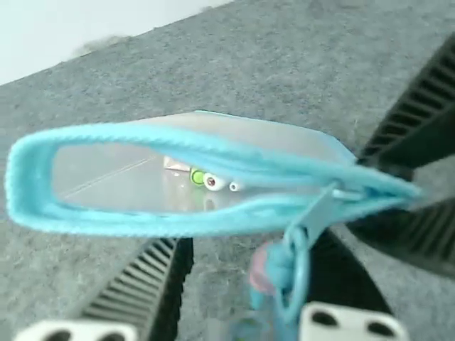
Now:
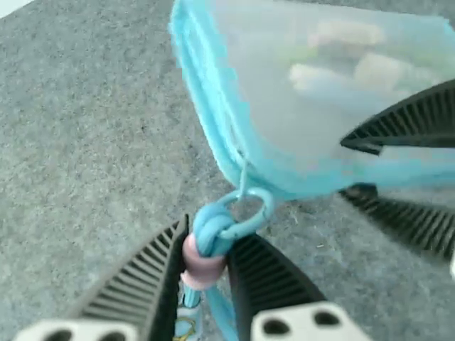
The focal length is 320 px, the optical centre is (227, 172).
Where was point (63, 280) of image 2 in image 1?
out of view
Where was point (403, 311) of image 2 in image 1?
out of view
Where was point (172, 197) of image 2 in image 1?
hidden
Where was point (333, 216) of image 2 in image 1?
hidden
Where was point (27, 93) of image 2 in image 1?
out of view
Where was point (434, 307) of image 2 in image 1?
out of view
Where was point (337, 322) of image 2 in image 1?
on the gripper
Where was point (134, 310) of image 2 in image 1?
on the gripper
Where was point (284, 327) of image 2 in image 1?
on the gripper
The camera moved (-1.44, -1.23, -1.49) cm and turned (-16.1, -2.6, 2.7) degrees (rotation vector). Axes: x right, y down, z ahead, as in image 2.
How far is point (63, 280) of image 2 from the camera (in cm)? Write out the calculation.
Same point in image 1: out of view, so can't triangulate
Depth by eye ~ 24.9 cm
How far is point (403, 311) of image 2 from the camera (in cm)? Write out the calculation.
Same point in image 1: out of view, so can't triangulate
Depth by eye ~ 19.8 cm
